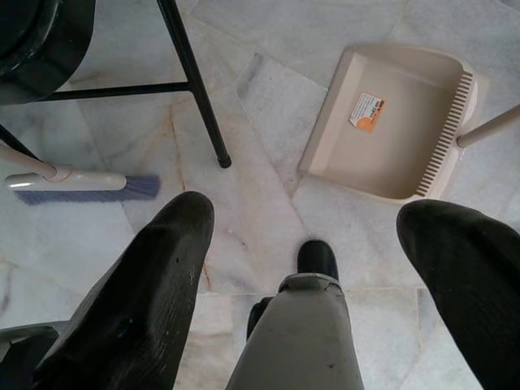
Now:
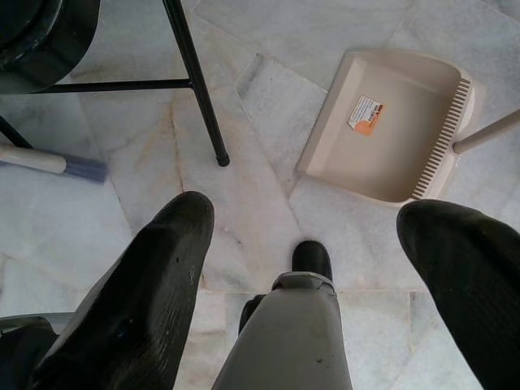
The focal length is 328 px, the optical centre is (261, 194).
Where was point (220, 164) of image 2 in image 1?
[222, 166]
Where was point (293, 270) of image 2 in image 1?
[299, 271]
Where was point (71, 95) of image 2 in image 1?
[70, 102]
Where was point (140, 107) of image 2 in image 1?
[140, 111]
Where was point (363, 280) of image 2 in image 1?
[369, 278]
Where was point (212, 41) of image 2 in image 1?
[210, 43]
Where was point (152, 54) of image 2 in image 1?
[150, 58]
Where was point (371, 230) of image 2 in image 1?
[376, 227]
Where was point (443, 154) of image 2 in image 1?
[447, 149]
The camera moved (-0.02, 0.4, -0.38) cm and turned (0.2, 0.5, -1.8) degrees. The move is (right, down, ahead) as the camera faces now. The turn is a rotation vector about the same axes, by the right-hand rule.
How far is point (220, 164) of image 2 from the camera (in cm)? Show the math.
Same point in image 1: (222, 166)
Lens distortion: small
With the camera's turn undone = (222, 166) rotated by (-0.2, -0.5, 1.8) degrees = (220, 166)
Parallax in y = 166 − 164 = 2 px, too small to triangulate
Estimated depth ≈ 65.2 cm
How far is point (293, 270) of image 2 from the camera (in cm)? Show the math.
Same point in image 1: (299, 271)
Lens distortion: small
With the camera's turn undone = (299, 271) rotated by (-0.2, -0.5, 1.8) degrees = (294, 273)
Parallax in y = 273 − 270 = 3 px, too small to triangulate
Estimated depth ≈ 61.3 cm
